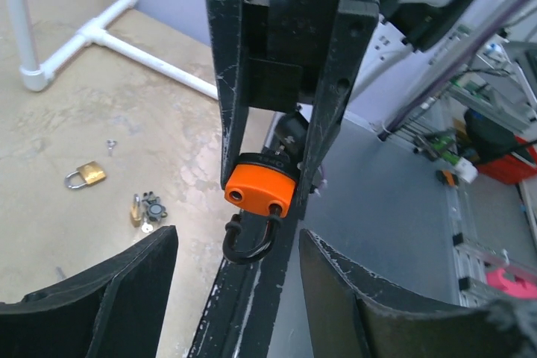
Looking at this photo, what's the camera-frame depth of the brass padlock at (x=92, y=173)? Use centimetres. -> Roughly 52.6 cm.
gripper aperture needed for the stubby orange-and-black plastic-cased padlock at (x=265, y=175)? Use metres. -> Roughly 0.041 m.
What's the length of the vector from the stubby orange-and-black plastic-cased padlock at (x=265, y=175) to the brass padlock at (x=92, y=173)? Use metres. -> Roughly 0.423 m.
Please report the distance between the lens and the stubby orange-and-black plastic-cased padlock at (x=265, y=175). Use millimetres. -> Roughly 205 mm.
